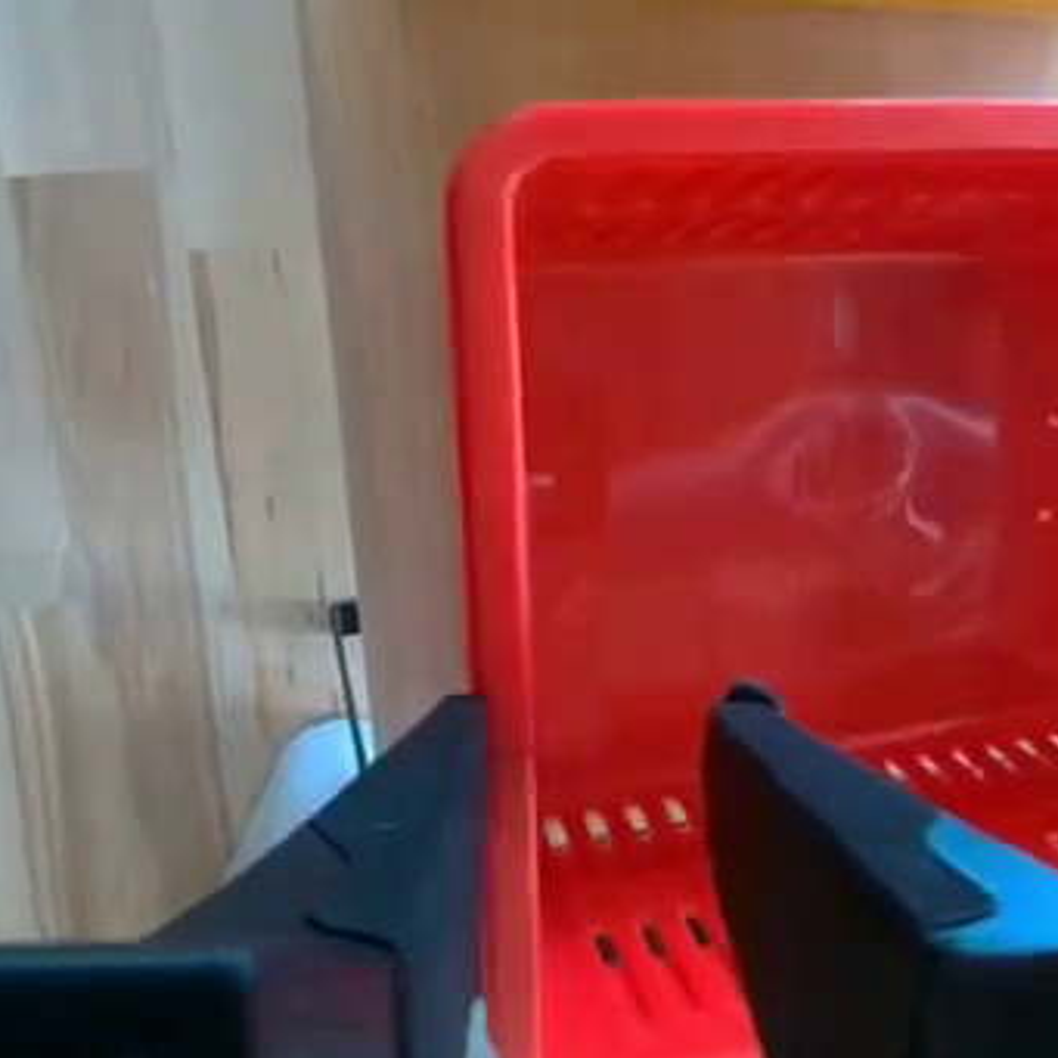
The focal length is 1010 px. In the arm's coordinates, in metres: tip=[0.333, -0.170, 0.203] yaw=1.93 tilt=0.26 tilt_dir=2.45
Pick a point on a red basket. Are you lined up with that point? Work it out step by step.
Red basket: pixel (972, 389)
Where the gripper would land: (381, 466)
Error right in the image ≈ 0.085 m
Error up in the image ≈ 0.032 m
Image right, in the arm's axes = (cos(yaw), sin(yaw)) = (cos(1.93), sin(1.93)) = (-0.352, 0.936)
Image up, in the arm's axes = (-sin(yaw), cos(yaw)) = (-0.936, -0.352)
Move = error right × image right + error up × image up = 0.085 × (-0.352, 0.936) + 0.032 × (-0.936, -0.352) = (-0.060, 0.068) m
New position = tip + move = (0.333, -0.170) + (-0.060, 0.068) = (0.273, -0.102) m
Distance to move = √((-0.060)² + 0.068²) = 0.091 m
Lined up (within 0.02 m)? 0.091 ≥ 0.02, so no
